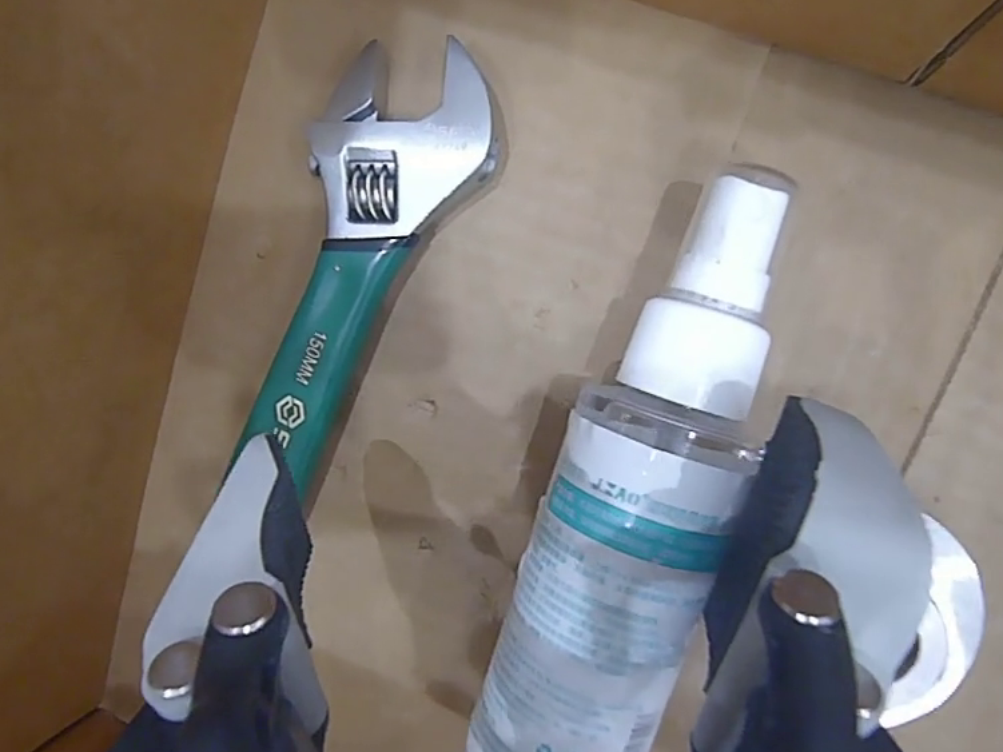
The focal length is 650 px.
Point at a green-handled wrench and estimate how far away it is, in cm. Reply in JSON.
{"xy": [338, 294], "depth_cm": 14.0}
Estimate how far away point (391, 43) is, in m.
0.142
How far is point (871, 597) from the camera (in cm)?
8.7
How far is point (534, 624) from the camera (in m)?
0.123
